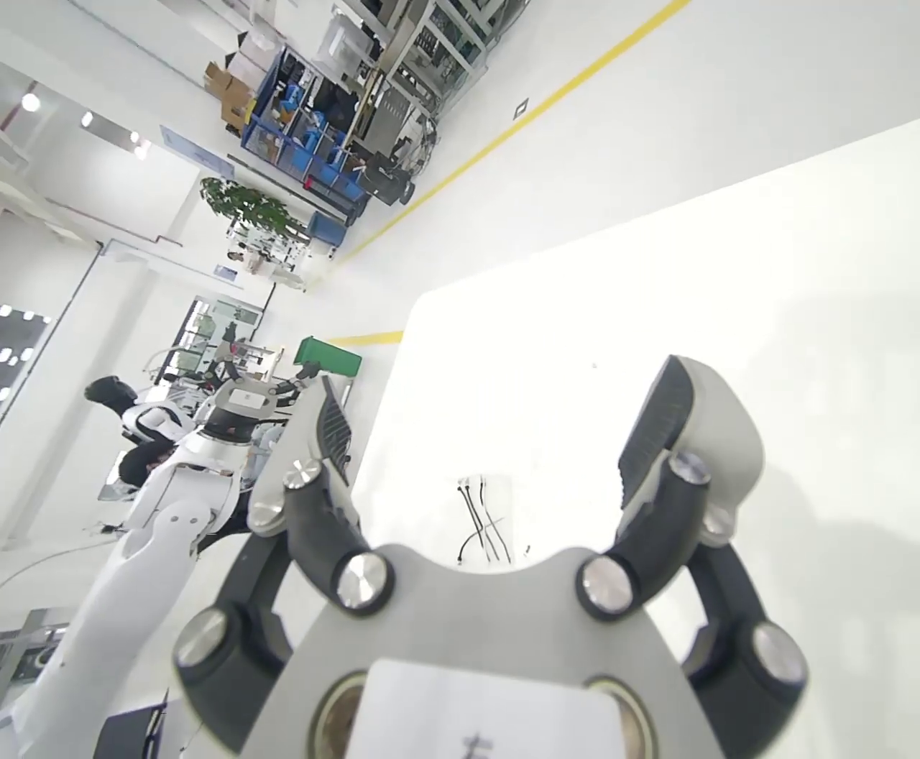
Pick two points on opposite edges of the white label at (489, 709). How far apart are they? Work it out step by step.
Actual size ≈ 3.6 cm
Endpoints: (359, 709), (617, 709)
Size in the image = 617 − 359 = 258 px
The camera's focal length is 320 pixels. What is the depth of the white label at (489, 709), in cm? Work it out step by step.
Distance = focal length × actual size ÷ size in the image = 320 × 3.6 ÷ 258 = 4.5 cm
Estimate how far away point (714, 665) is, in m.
0.061
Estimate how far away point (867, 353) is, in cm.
20.2
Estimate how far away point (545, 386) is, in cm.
38.8
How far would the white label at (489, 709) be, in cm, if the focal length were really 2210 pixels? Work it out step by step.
Distance = focal length × actual size ÷ size in the image = 2210 × 3.6 ÷ 258 = 30.8 cm
